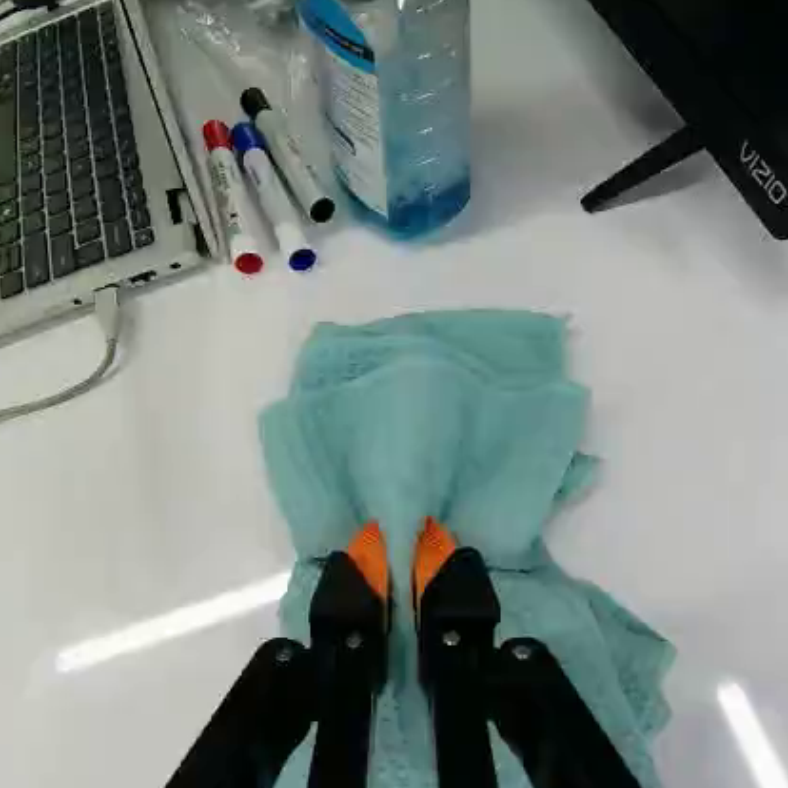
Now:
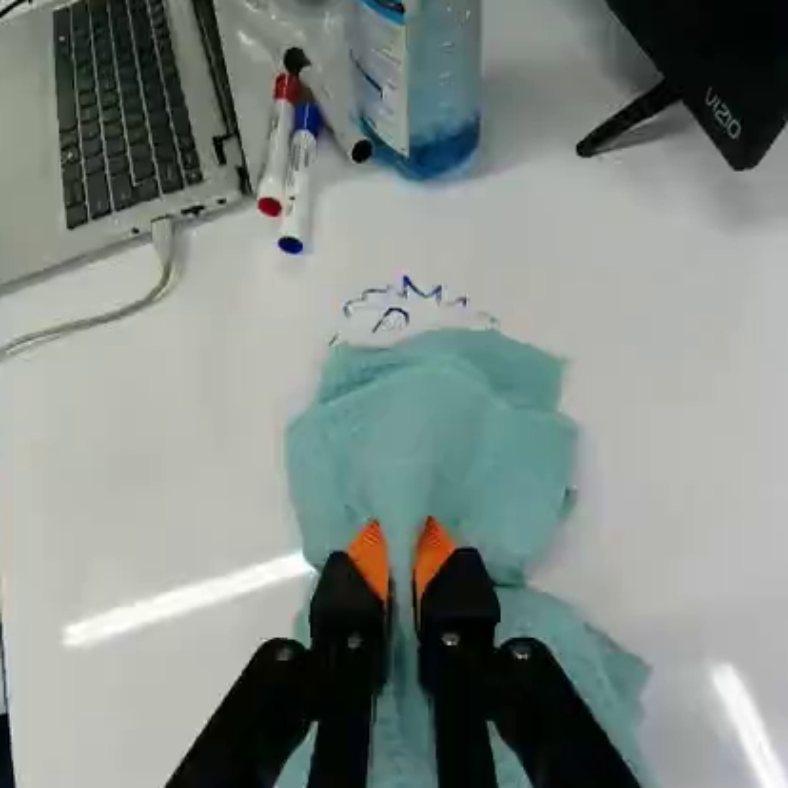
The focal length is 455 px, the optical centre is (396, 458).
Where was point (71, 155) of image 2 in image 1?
[8, 212]
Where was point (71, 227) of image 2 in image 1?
[4, 297]
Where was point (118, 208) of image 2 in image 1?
[58, 275]
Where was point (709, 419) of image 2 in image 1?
[751, 540]
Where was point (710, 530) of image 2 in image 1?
[759, 685]
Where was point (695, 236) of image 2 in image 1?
[724, 308]
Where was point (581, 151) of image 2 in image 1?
[588, 206]
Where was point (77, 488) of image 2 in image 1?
[0, 618]
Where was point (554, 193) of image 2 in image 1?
[558, 255]
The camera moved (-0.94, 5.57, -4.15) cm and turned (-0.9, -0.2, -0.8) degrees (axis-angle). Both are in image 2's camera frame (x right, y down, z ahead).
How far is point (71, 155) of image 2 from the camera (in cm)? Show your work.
In image 1: (8, 212)
Lens distortion: too large to triangulate
Depth ≈ 33.3 cm
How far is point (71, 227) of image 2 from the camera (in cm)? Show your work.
In image 1: (4, 297)
Lens distortion: small
With the camera's turn undone = (4, 297) rotated by (0.9, 0.2, 0.8) degrees = (7, 284)
Shift in x = 7 − 71 = -64 px
Pixels from centre = 7 − 396 = -389 px
Depth = (focal length × move right − pixels from centre × move ahead) / shift = (455 × (-0.94) − (-389) × (-4.15)) / (-64) = (-427.7 − 1614.35) / (-64) = -2042.05 / (-64) = 31.9 cm
